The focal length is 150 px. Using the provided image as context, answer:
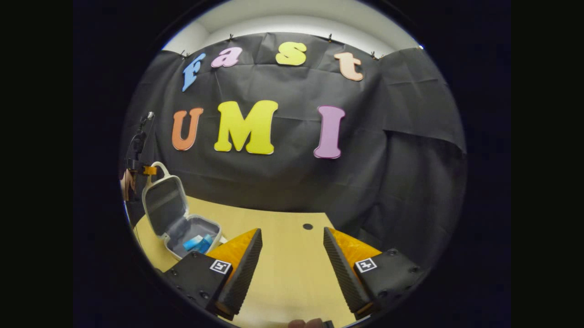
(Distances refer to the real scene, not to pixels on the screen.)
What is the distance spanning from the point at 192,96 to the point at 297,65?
735 mm

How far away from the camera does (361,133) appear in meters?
0.817

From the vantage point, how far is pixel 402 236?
0.709m

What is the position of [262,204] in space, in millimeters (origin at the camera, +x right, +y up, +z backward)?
(-157, -195, -914)

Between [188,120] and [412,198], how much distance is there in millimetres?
1570

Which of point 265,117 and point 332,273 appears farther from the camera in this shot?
point 265,117

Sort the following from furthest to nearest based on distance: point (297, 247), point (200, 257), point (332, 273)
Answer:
point (297, 247) → point (332, 273) → point (200, 257)

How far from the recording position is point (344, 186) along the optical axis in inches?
35.44

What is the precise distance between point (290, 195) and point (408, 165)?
2.639 feet

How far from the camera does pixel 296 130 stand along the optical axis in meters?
0.780

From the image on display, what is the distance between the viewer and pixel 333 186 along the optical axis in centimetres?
88.8

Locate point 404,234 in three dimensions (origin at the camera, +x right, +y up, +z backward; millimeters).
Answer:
(787, -440, -695)

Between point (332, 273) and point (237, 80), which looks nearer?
point (332, 273)

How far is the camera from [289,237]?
66.9 cm

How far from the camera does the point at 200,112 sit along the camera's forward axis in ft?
2.482

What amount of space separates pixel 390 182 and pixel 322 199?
20.09 inches

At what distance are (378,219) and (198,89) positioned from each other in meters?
1.692

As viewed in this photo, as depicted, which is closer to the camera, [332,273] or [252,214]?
[332,273]

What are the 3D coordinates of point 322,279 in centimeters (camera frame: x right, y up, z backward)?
(12.6, -41.9, -40.5)

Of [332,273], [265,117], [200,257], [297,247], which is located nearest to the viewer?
[200,257]

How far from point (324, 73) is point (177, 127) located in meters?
1.054

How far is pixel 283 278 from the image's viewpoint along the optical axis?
1.341ft

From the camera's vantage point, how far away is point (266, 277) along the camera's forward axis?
0.407 meters
